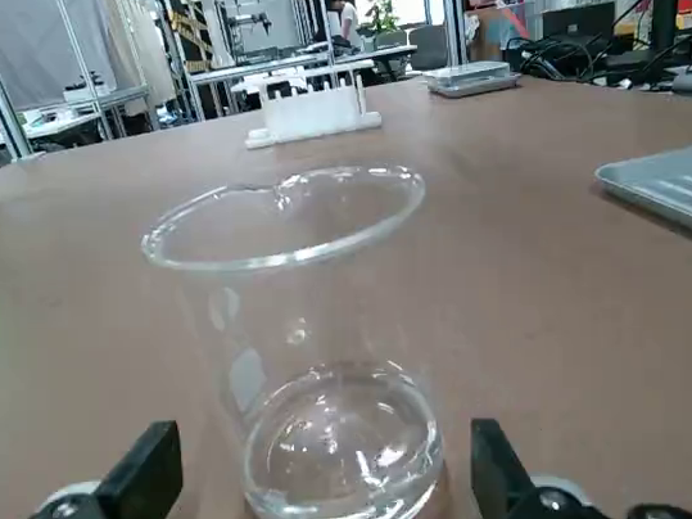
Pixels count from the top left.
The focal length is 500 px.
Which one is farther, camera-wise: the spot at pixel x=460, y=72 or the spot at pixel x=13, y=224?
the spot at pixel x=460, y=72

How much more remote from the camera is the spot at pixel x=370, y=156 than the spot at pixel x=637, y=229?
31 centimetres

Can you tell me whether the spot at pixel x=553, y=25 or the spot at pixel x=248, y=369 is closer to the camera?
the spot at pixel x=248, y=369

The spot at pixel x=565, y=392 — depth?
19 centimetres

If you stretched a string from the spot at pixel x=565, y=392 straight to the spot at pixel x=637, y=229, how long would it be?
16 centimetres

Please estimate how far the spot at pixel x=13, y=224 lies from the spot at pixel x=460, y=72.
80 centimetres

